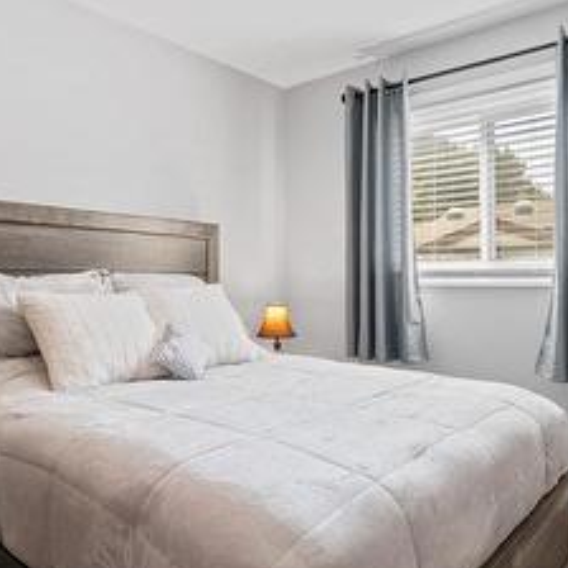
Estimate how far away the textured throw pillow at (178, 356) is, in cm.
211.2
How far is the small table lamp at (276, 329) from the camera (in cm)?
333.7
